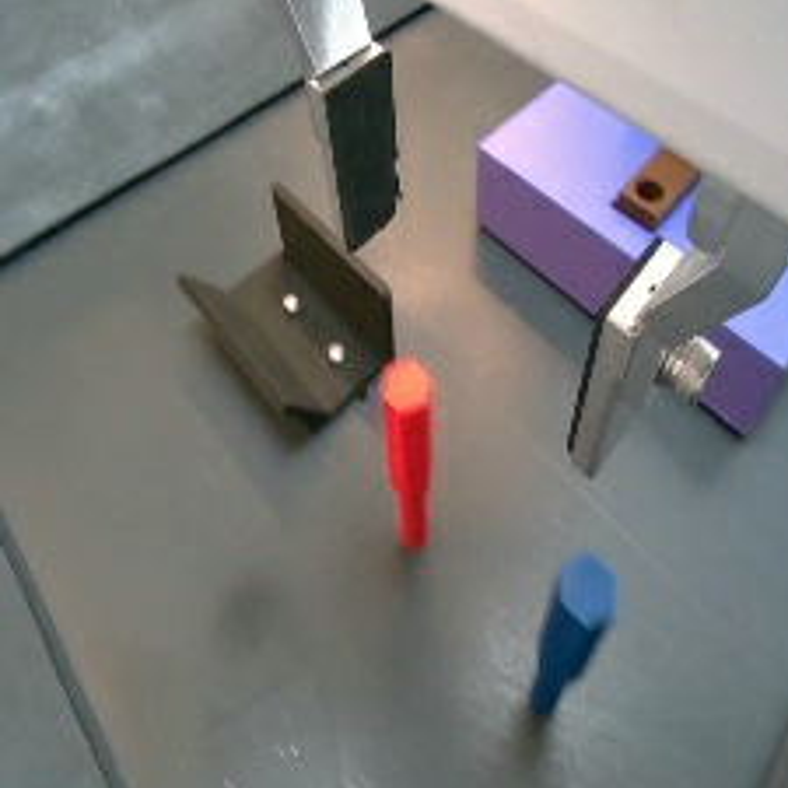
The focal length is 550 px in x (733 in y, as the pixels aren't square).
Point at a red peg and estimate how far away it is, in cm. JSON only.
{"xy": [408, 390], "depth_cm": 23.6}
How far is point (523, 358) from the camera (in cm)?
37.7
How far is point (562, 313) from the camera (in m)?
0.40
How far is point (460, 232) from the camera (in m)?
0.44
